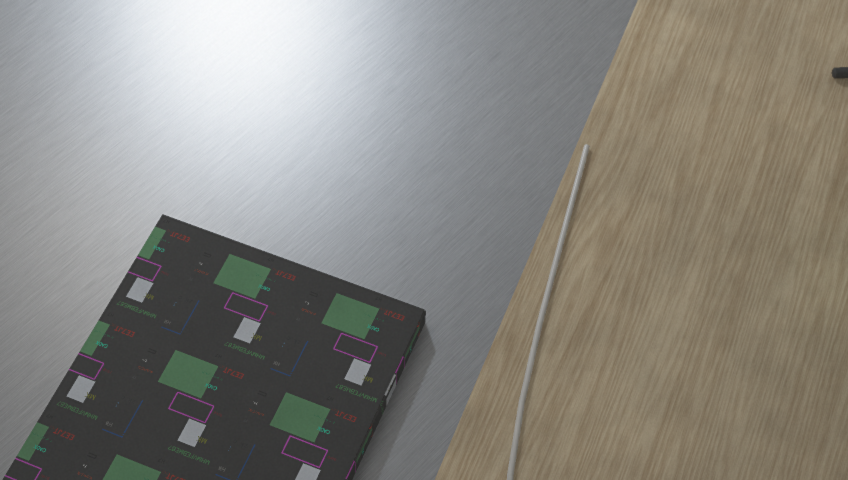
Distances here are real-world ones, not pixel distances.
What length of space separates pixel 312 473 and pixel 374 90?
26.5 cm

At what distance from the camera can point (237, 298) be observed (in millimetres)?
810

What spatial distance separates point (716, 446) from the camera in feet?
2.562

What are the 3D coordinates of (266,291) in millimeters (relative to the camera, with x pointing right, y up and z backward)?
(-89, -29, -813)

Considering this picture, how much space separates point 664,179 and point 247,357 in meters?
0.275

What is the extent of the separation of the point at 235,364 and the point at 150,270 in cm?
7.9

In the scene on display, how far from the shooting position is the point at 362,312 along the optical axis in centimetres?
80.7

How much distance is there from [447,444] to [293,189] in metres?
0.188

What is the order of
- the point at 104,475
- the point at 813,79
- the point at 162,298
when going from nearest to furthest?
the point at 104,475 < the point at 162,298 < the point at 813,79

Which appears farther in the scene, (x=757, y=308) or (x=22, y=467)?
(x=757, y=308)

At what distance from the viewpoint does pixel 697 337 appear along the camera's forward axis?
2.677 ft

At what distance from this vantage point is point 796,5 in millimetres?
947

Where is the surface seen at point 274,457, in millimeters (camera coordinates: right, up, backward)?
(-79, -114, -760)

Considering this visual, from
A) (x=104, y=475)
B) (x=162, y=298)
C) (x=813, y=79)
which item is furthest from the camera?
(x=813, y=79)

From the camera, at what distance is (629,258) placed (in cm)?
84.3

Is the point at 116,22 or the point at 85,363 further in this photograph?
the point at 116,22

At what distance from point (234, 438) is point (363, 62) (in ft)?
0.898

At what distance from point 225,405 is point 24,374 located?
118mm

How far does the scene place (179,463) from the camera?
2.485 ft

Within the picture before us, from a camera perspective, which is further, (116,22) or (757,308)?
(116,22)

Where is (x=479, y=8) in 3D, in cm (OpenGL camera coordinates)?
(3.6, 15.1, -94.4)

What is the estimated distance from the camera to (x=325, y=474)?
2.479 ft

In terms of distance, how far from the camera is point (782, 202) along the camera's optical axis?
2.838 feet
